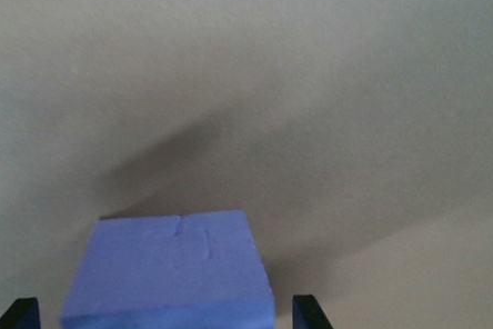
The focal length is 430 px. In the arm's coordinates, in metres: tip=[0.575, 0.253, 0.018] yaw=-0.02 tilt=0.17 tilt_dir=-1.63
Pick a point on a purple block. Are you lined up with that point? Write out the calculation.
Purple block: at (167, 320)
Where the gripper would land: (167, 301)
Offset right in the image ≈ 0.002 m
Offset up in the image ≈ 0.026 m, ignoring height (the point only appears below the landing spot because of the viewpoint)
Image right, in the arm's axes = (cos(yaw), sin(yaw)) = (cos(-0.02), sin(-0.02)) = (1.000, -0.020)
Image up, in the arm's axes = (-sin(yaw), cos(yaw)) = (0.020, 1.000)
Move = offset right × image right + offset up × image up = 0.002 × (1.000, -0.020) + 0.026 × (0.020, 1.000) = (0.003, 0.026) m
Goal = tip + move = (0.575, 0.253) + (0.003, 0.026) = (0.578, 0.279) m
Length of the move = √(0.003² + 0.026²) = 0.026 m
Lined up (within 0.02 m)? 0.026 ≥ 0.02, so no
